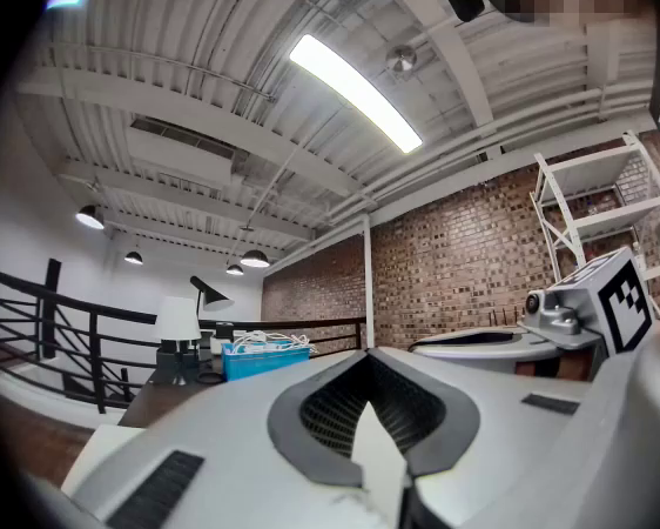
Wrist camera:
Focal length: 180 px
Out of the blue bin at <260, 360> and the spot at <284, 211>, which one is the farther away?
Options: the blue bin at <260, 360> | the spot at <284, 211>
the spot at <284, 211>
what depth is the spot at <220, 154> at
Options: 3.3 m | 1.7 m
1.7 m
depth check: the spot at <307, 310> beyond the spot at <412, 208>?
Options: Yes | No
Yes
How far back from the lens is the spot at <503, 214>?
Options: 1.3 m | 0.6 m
1.3 m
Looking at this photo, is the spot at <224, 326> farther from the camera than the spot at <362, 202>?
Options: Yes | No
No
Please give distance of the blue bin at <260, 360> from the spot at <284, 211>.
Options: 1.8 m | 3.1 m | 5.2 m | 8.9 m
3.1 m
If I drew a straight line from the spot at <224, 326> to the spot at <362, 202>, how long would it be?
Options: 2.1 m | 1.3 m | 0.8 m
2.1 m
